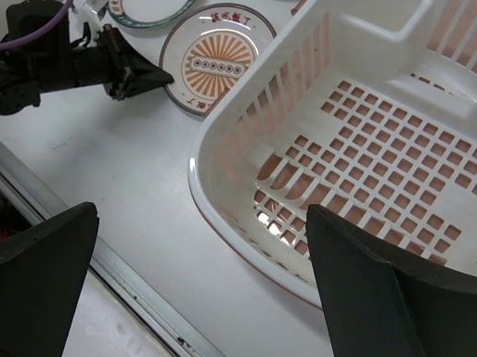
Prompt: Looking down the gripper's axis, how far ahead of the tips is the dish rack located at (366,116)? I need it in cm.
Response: 30.1 centimetres

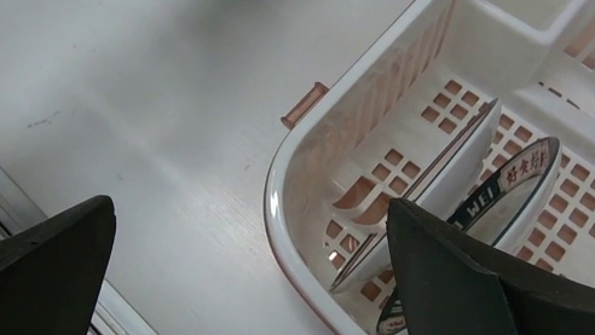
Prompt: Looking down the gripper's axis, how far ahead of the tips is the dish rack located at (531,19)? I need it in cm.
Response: 31.2 centimetres

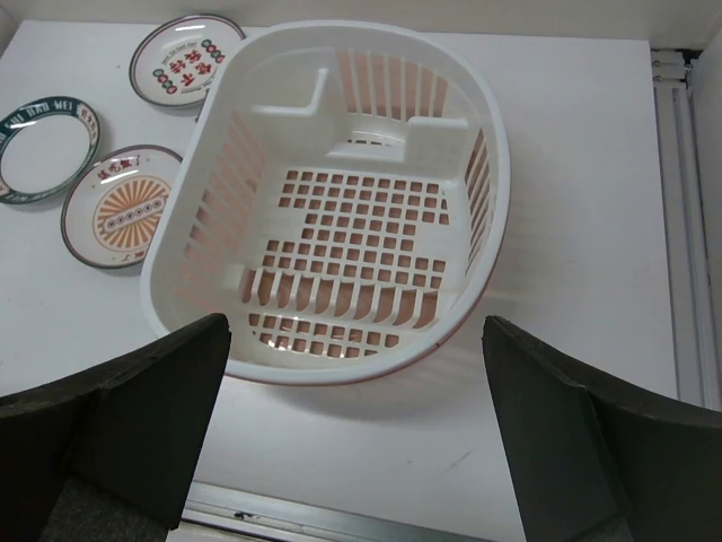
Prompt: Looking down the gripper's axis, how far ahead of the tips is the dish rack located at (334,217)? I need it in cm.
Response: 34.8 centimetres

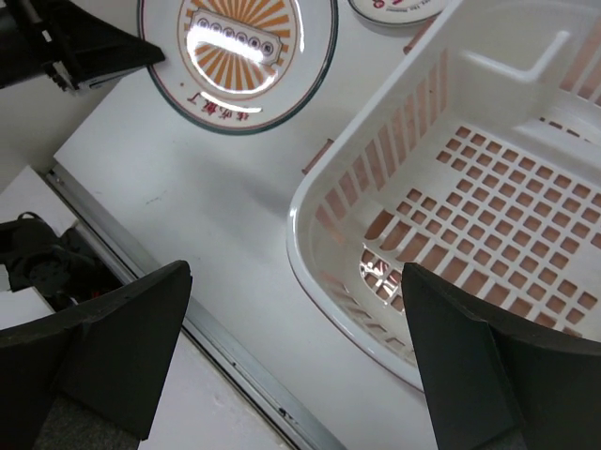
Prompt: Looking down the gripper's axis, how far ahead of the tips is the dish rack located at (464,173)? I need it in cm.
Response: 26.6 centimetres

